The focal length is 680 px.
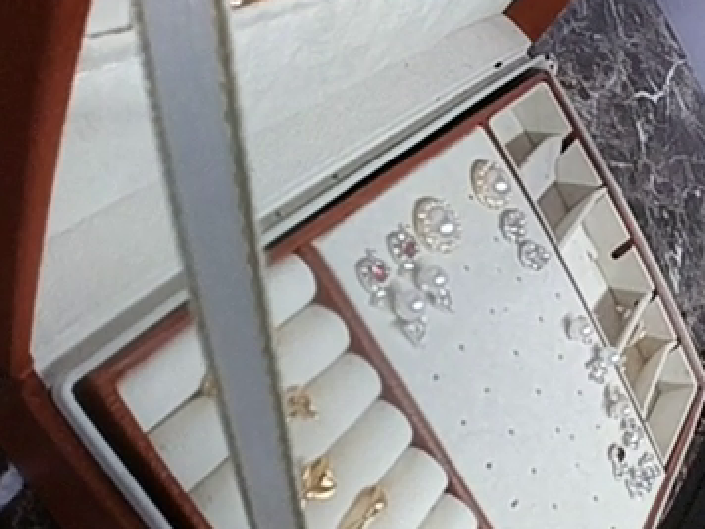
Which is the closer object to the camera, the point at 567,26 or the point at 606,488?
the point at 606,488

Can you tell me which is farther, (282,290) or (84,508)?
(282,290)

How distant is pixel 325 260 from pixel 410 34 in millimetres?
68

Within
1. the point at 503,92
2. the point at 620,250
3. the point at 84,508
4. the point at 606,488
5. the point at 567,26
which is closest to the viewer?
the point at 84,508

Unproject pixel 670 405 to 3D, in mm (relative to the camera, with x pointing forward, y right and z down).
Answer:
(259, 133, 57)

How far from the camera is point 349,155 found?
173 mm

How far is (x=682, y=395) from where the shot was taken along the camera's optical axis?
10.38 inches

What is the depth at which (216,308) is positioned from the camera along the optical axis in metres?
0.061

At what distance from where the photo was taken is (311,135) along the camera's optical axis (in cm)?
16.6

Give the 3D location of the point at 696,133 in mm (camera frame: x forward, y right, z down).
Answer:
(549, 307, -119)

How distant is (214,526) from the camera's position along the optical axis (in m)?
0.122

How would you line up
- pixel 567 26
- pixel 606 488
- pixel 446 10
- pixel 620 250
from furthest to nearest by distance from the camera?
pixel 567 26
pixel 620 250
pixel 606 488
pixel 446 10

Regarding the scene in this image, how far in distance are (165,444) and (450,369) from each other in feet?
0.261

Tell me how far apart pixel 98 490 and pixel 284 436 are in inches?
2.64

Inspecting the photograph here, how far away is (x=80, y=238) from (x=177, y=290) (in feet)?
0.072

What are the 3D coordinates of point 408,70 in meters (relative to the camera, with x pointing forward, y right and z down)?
(0.200, 0.017, -0.059)

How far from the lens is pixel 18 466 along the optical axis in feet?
0.490

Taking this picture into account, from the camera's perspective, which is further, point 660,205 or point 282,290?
point 660,205

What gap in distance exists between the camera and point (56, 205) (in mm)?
109

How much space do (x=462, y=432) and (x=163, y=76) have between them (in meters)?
0.139

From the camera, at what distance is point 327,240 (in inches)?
6.26

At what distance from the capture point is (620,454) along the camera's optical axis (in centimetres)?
21.0

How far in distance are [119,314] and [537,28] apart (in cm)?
20.3
